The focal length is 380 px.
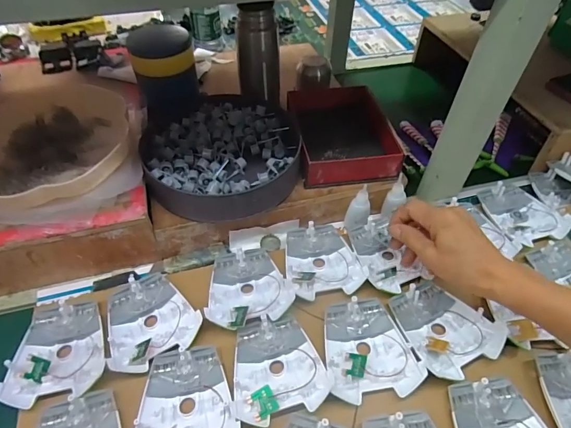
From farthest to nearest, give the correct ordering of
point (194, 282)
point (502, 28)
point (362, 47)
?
1. point (362, 47)
2. point (194, 282)
3. point (502, 28)

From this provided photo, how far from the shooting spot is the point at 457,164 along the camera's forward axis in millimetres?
508

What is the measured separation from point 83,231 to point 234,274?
0.599ft

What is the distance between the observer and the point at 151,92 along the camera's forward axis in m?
0.56

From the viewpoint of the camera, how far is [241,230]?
0.52m

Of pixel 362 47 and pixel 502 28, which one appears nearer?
pixel 502 28

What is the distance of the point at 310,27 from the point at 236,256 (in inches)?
29.06

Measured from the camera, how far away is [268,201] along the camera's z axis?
0.48m

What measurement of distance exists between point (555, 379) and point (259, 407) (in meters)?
0.31

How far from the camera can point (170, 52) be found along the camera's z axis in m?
0.56

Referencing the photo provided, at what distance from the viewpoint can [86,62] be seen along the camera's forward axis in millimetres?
658

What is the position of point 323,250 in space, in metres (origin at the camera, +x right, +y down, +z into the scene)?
(0.050, 0.049, 0.509)

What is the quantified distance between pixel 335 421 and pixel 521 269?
23.5cm

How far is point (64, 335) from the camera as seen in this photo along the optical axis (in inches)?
16.78

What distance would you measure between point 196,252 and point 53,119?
10.55 inches

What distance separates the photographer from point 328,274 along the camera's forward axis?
48.6cm

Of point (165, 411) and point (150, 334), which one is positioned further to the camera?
point (150, 334)

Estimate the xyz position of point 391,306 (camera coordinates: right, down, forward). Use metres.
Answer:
(0.125, 0.109, 0.450)

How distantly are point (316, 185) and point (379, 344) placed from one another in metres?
0.21

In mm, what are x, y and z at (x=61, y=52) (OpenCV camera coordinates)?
(-396, -285, 672)

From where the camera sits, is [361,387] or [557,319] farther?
[361,387]

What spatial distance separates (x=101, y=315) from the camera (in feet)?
1.44

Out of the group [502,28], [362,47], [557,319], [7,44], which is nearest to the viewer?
[557,319]
